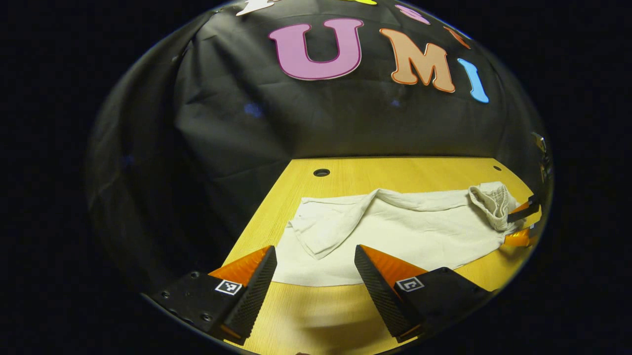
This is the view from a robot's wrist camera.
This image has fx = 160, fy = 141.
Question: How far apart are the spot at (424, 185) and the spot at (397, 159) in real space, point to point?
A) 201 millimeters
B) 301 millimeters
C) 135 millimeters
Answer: A

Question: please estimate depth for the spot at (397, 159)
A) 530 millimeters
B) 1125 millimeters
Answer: A

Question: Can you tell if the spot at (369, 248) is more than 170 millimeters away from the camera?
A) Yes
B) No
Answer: B

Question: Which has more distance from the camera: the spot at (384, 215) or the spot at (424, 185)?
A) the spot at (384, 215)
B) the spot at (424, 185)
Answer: B

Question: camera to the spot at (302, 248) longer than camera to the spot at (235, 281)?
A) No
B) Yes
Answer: B

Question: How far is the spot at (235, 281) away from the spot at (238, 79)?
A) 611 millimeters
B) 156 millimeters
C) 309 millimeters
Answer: A

